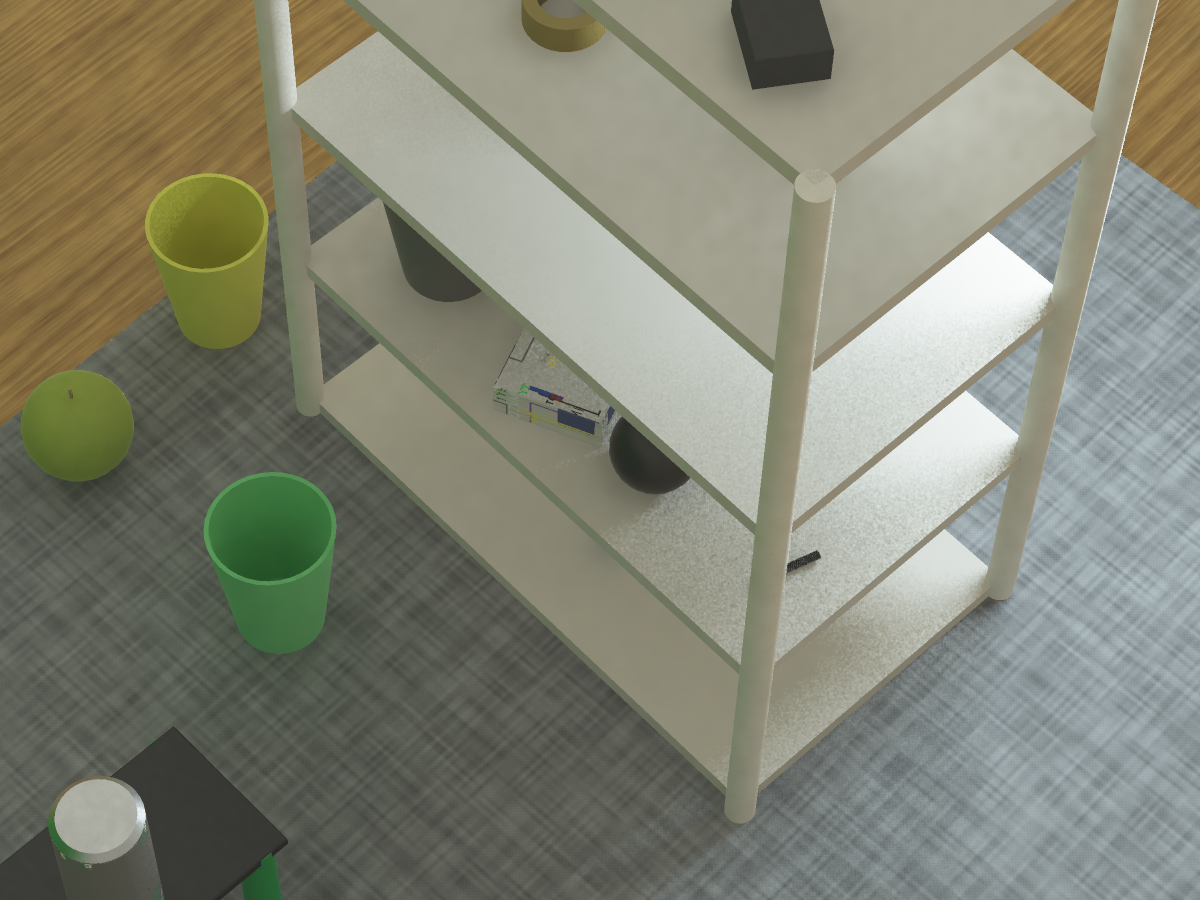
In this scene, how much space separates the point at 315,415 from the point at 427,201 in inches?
13.94

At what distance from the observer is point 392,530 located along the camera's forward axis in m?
2.240

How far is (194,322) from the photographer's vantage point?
2.287 meters

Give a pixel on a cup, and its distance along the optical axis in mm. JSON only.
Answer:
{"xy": [273, 547], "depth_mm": 2188}

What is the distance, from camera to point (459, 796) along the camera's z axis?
6.998 feet

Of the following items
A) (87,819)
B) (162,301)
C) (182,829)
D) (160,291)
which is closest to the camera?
(87,819)

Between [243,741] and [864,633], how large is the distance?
0.413 metres

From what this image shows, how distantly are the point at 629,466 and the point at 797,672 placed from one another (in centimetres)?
23.4

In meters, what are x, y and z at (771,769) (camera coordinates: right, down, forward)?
(0.110, 0.206, 2.134)

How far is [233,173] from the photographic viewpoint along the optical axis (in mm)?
3153

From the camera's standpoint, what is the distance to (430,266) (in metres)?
2.088

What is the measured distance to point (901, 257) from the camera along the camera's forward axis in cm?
175.4

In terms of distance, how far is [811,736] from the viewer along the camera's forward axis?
214.7 centimetres

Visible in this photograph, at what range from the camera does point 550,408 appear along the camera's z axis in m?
2.057

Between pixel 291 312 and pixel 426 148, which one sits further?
pixel 291 312

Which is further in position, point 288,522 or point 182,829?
point 288,522

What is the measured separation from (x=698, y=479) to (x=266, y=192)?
134.4 cm

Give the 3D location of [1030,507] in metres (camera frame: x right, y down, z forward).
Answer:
(0.275, 0.037, 2.123)
